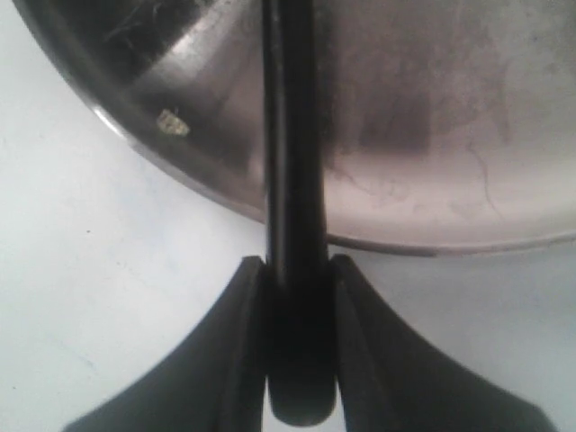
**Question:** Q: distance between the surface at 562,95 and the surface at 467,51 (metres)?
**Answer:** 0.027 m.

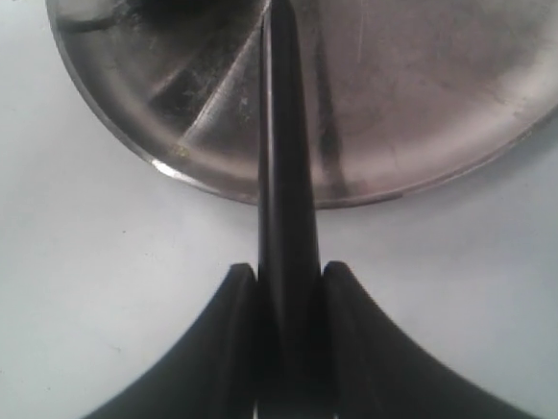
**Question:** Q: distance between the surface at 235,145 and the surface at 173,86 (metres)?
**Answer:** 0.043 m.

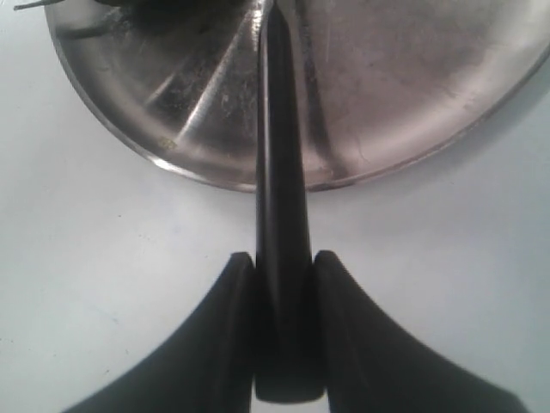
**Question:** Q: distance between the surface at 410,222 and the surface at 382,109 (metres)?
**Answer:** 0.052 m.

